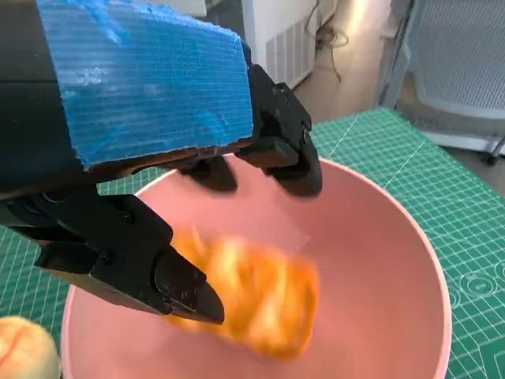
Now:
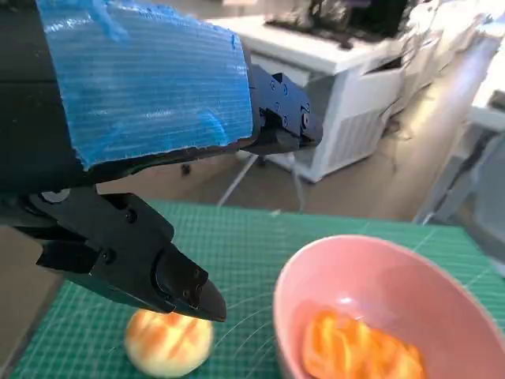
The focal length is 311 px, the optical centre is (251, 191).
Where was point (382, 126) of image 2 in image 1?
[312, 38]
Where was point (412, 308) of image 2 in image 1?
[324, 220]
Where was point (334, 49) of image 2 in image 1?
out of view
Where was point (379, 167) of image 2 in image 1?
[323, 82]
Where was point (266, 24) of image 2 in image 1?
out of view
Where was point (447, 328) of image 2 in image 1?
[364, 231]
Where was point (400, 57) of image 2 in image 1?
out of view
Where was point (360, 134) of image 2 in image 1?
[291, 52]
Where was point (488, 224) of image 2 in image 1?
[435, 100]
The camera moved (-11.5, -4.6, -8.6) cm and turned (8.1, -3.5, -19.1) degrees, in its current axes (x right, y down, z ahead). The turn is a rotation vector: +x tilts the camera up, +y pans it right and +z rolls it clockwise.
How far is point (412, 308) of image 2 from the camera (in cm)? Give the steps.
Same point in image 1: (324, 220)
Lens distortion: small
With the camera's turn undone = (324, 220) rotated by (-8.1, 3.5, 19.1) degrees = (325, 292)
Parallax in x = 325 - 412 = -87 px
Pixels from centre = 325 - 251 = 74 px
Depth = (focal length · move right - pixels from centre · move ahead) / parallax = (311 · (-11.5) - 74 · (-8.6)) / (-87) = (-3576.5 - (-636.4)) / (-87) = -2940.1 / (-87) = 33.8 cm
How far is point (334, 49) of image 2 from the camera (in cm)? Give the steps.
Same point in image 1: out of view, so can't triangulate
Estimated depth ≈ 118.3 cm
